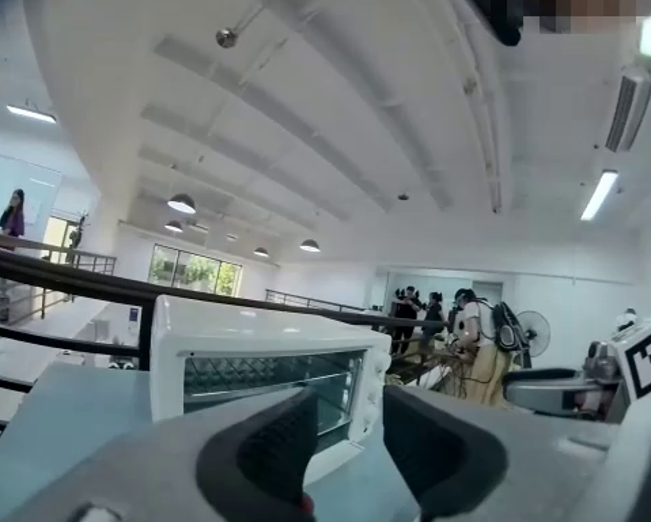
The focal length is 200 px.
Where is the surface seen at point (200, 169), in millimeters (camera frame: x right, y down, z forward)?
(-2715, -2013, 4062)

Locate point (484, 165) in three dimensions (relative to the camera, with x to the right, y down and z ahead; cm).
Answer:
(223.7, -147.9, 235.5)

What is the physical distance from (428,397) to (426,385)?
3.084m

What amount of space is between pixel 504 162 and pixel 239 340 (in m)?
3.522

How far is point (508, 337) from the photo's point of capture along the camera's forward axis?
1.070 metres

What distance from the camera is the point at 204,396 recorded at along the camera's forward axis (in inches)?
13.48

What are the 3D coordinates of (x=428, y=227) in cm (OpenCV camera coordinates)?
(236.7, -82.4, 439.1)

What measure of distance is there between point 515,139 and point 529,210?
1.927 metres

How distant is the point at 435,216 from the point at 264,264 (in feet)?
16.104

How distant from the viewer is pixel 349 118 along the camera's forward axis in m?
2.787

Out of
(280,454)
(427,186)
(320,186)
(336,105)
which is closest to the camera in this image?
(280,454)

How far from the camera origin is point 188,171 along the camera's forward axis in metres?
3.934

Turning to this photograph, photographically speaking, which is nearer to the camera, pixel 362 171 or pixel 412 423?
pixel 412 423

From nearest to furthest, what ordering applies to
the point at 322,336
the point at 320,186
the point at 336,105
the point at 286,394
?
the point at 286,394
the point at 322,336
the point at 336,105
the point at 320,186

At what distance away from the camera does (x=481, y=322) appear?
1.232 meters

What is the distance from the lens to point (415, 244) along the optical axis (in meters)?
4.556

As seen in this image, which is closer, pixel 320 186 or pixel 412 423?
pixel 412 423

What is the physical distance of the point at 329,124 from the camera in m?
2.986

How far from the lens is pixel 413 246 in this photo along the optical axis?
4572mm

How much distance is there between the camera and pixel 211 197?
4.978 meters

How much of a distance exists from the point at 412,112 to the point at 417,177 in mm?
1450

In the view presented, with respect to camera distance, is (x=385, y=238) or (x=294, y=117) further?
(x=385, y=238)

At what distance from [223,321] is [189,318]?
0.044 metres
